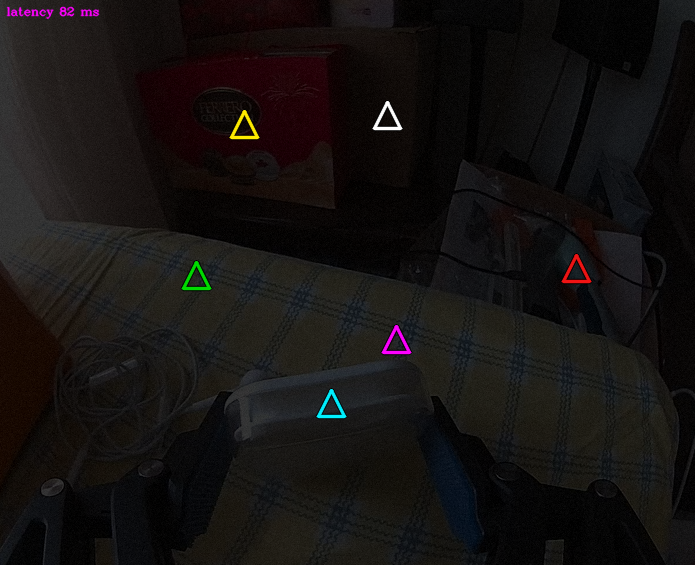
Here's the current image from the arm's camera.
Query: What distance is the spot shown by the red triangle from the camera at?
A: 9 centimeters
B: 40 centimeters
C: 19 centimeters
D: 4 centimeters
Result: B: 40 centimeters
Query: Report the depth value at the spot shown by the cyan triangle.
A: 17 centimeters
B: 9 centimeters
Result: B: 9 centimeters
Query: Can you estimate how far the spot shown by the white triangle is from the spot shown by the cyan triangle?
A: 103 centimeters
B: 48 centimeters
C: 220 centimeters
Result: B: 48 centimeters
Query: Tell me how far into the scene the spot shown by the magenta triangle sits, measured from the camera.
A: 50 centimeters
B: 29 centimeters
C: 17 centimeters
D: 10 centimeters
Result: C: 17 centimeters
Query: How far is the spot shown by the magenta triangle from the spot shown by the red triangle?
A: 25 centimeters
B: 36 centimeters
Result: B: 36 centimeters
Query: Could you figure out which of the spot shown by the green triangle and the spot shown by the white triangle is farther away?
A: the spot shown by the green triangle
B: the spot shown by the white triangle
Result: B: the spot shown by the white triangle
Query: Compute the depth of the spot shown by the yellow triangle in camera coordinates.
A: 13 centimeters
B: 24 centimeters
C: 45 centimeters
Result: C: 45 centimeters
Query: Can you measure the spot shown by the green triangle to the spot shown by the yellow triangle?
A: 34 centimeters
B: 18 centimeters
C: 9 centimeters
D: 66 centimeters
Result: A: 34 centimeters
